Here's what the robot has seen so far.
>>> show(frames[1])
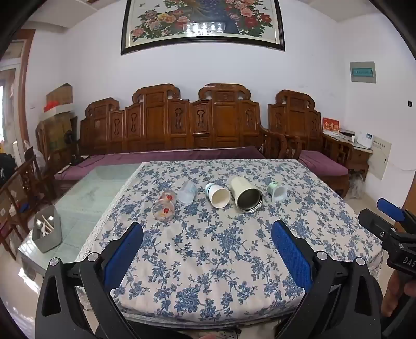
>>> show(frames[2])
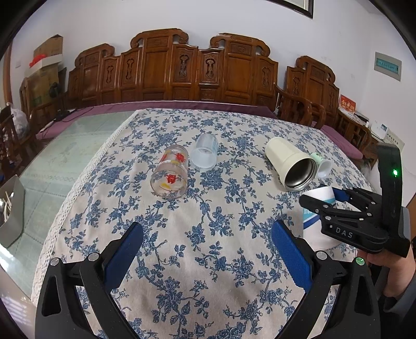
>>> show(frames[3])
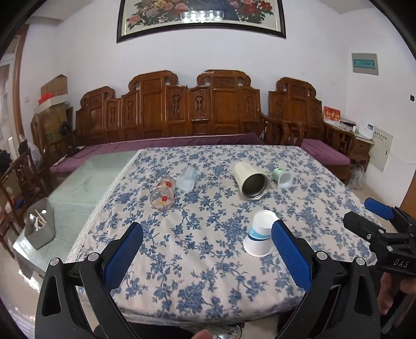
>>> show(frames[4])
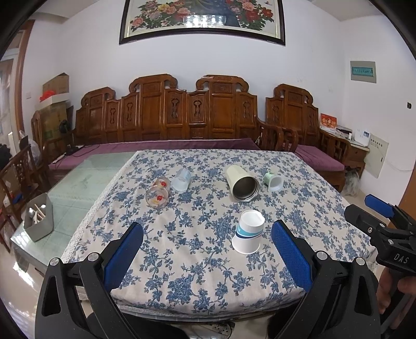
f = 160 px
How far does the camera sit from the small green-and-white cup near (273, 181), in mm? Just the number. 545
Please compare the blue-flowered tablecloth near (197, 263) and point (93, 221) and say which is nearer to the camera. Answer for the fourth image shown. blue-flowered tablecloth near (197, 263)
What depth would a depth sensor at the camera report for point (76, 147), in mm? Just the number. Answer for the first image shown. 1430
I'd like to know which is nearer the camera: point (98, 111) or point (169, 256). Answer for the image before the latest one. point (169, 256)
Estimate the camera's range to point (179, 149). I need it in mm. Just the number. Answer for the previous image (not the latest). 844
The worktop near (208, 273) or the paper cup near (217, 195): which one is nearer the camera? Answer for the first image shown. worktop
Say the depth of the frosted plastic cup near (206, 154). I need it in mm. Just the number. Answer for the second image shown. 346
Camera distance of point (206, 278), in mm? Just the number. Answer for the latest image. 277
